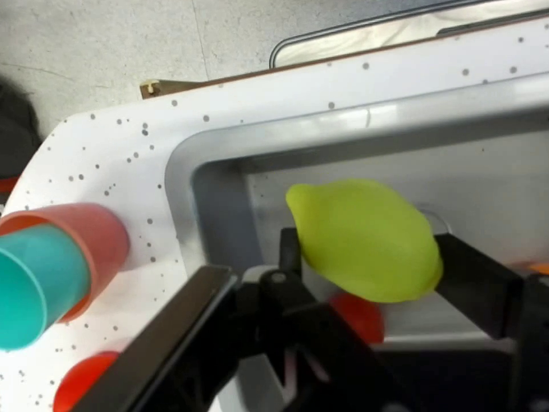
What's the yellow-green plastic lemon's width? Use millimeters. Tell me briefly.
Just about 47 mm.

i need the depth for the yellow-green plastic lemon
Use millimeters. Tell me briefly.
About 143 mm from the camera.

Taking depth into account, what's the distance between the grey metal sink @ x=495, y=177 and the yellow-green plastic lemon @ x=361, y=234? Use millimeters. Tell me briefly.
Close to 143 mm.

